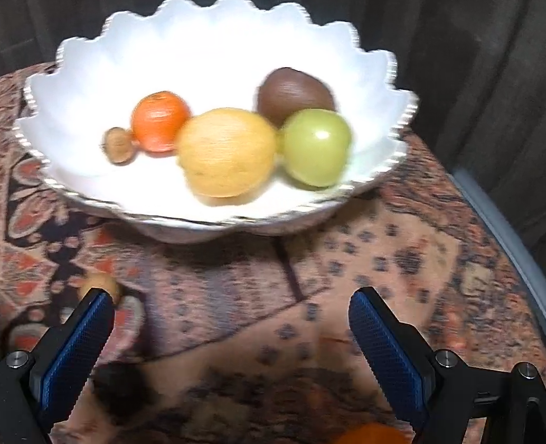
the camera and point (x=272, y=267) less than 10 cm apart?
No.
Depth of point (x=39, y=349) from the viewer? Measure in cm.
Approx. 6.7 cm.
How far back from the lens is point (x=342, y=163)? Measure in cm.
Approx. 18.8 cm.
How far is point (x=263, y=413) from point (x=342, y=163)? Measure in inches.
Approx. 5.6 in.
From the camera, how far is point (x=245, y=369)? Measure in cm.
Approx. 15.7 cm.
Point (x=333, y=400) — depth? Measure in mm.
Approx. 151 mm.
